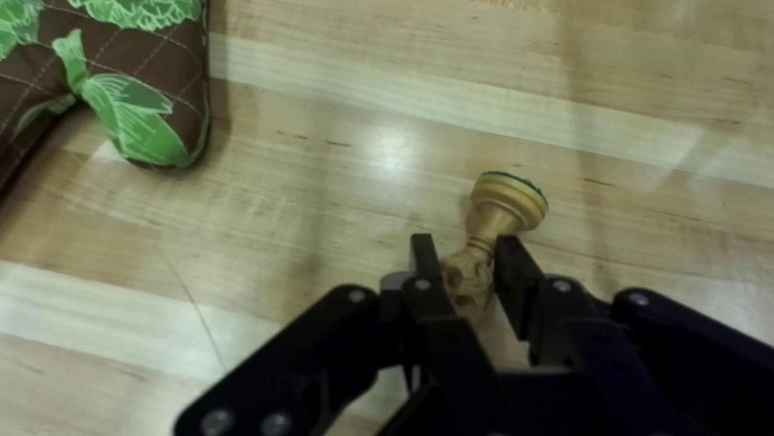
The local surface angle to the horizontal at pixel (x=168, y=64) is 11 deg.
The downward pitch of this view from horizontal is 71 deg.
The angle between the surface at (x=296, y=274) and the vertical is 90 deg.
